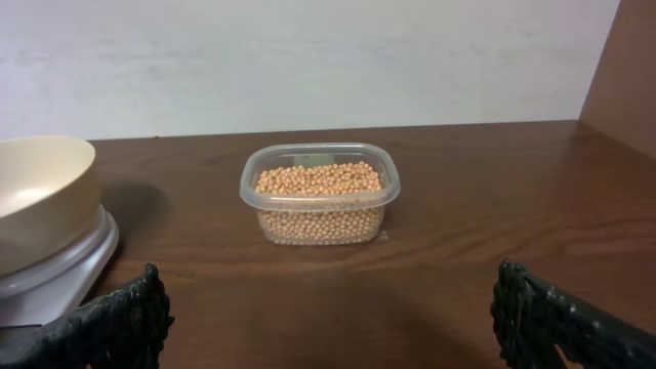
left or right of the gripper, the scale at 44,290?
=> left
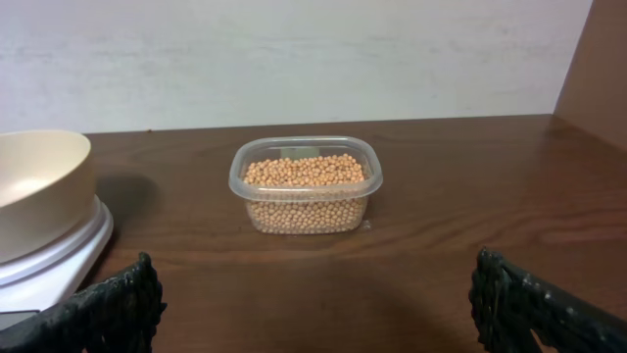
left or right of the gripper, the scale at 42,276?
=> left
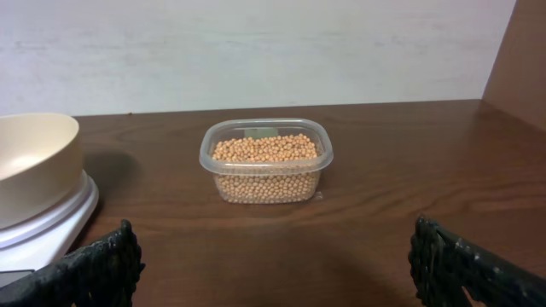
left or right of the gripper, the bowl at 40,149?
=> left
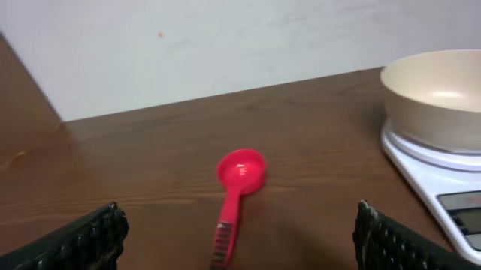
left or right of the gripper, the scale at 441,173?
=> right
